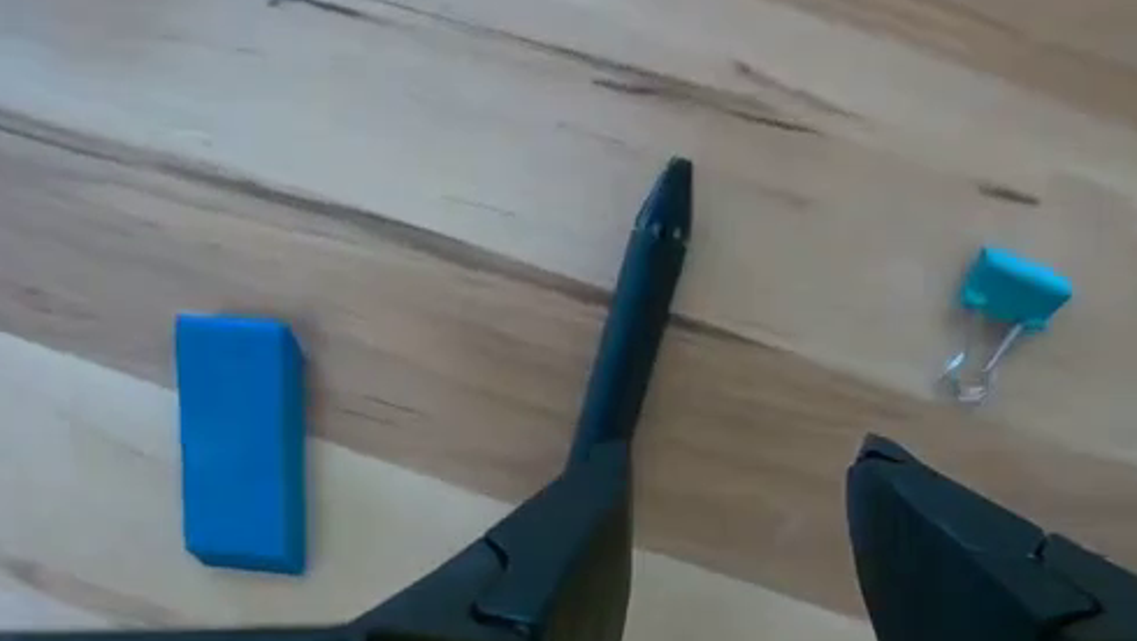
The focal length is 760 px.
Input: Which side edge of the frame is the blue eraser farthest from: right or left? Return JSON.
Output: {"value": "right"}
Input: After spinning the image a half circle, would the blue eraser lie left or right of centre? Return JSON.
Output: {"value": "right"}
